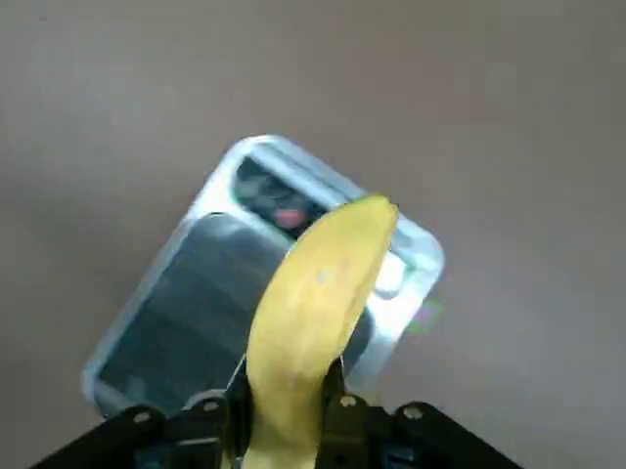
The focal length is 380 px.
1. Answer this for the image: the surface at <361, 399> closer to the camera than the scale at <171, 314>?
yes
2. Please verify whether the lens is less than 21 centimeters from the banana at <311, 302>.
yes
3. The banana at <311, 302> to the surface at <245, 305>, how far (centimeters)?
14.0 centimeters
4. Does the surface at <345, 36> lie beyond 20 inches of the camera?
no
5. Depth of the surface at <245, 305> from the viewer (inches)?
10.1 inches
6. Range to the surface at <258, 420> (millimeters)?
123 millimeters
